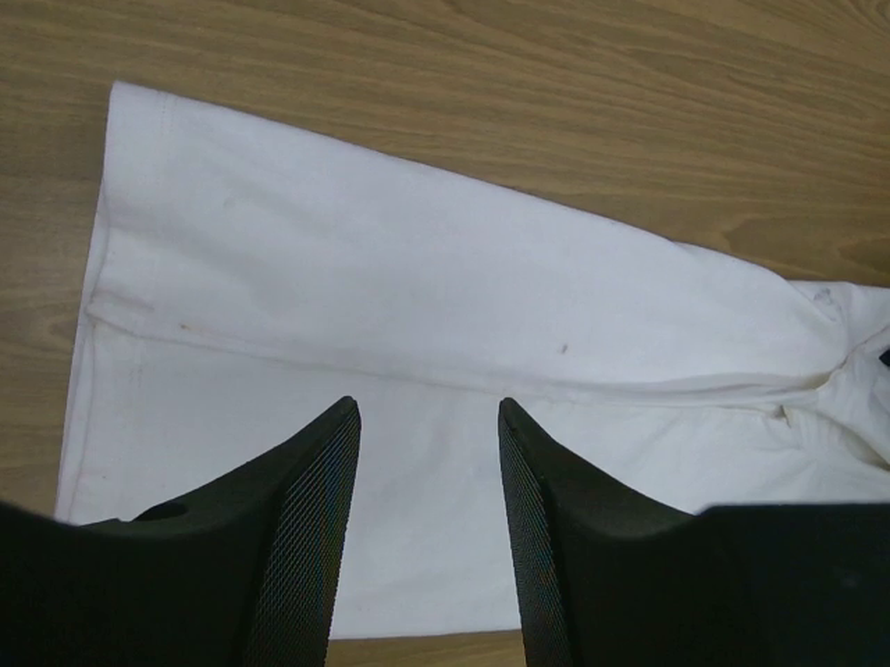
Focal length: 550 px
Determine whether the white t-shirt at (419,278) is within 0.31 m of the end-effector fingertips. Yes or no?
yes

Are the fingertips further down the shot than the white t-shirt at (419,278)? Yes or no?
yes

